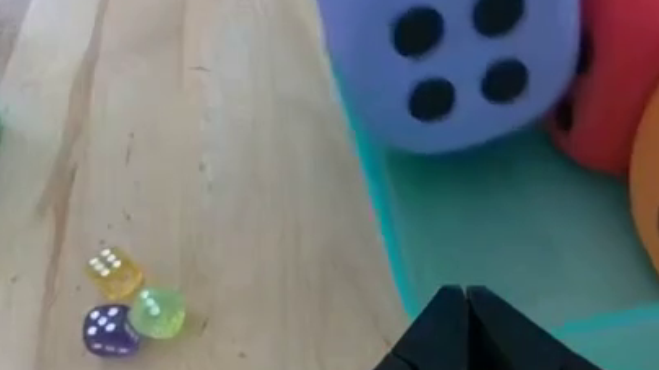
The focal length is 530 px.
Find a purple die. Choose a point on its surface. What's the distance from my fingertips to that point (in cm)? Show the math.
Where the fingertips would meet: pixel (461, 305), depth ≈ 10.9 cm
Purple die: pixel (449, 2), depth ≈ 16.3 cm
Ahead = object depth − fingertip depth = 16.3 − 10.9 = 5.4 cm
Right of the fingertips ≈ 0.2 cm
Down from the fingertips ≈ -8.4 cm
Total distance = √(ahead² + right² + down²) = √(5.4² + 0.2² + (-8.4)²) = 10.0 cm
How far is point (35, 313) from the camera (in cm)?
18.6
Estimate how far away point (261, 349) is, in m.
0.175
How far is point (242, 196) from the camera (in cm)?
21.8
